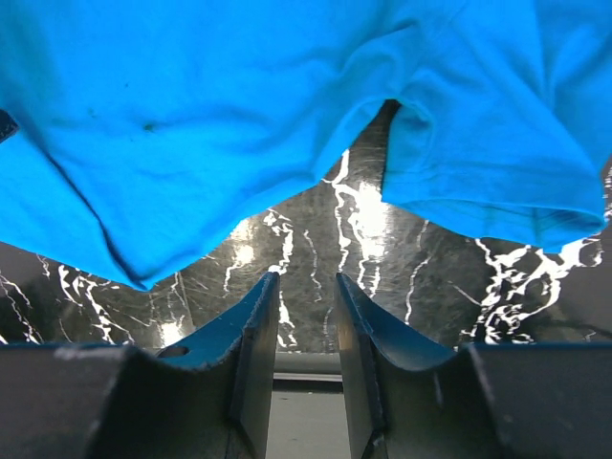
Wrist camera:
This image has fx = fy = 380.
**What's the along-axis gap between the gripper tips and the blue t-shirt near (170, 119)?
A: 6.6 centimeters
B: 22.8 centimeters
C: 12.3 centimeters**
C: 12.3 centimeters

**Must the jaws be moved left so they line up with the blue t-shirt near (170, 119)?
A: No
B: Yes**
B: Yes

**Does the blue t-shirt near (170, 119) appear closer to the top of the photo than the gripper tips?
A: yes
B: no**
A: yes

